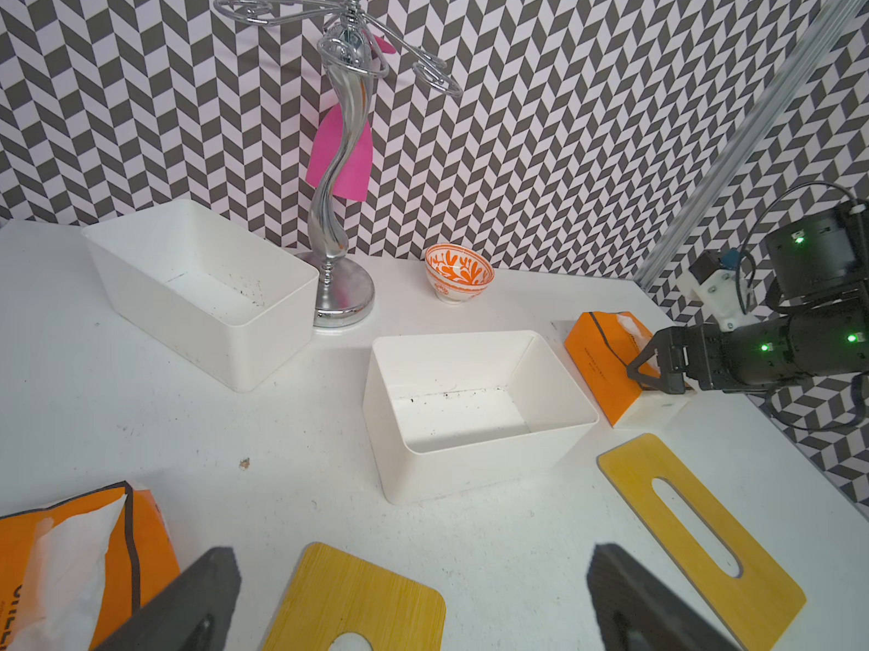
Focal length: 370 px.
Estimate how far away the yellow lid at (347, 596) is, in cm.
30.2
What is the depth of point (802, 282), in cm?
31.4
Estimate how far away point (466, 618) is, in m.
0.307
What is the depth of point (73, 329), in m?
0.420
